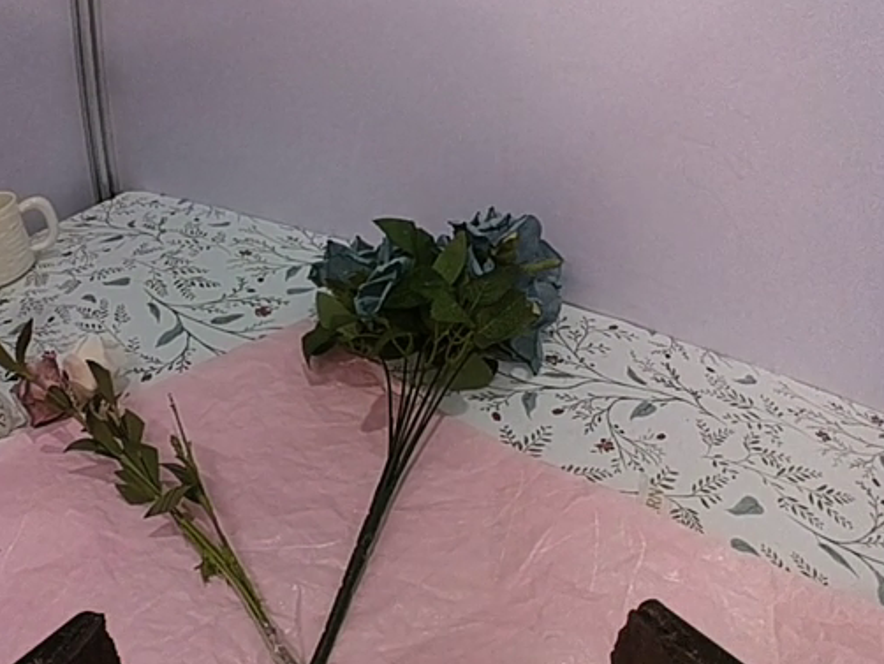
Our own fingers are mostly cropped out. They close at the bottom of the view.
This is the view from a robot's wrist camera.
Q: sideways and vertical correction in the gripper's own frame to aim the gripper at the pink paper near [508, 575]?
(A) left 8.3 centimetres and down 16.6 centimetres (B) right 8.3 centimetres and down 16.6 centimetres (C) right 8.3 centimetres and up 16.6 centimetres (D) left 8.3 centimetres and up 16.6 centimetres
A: (B)
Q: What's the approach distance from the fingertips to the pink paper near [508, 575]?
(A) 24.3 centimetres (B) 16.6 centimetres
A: (B)
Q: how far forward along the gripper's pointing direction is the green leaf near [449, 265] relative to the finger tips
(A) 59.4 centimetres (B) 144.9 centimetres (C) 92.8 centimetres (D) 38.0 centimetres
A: (D)
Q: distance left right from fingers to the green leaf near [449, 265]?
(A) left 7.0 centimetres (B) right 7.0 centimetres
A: (B)
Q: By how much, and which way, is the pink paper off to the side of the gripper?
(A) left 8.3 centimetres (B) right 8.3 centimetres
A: (B)
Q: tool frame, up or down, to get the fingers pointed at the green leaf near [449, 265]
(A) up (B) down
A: (B)
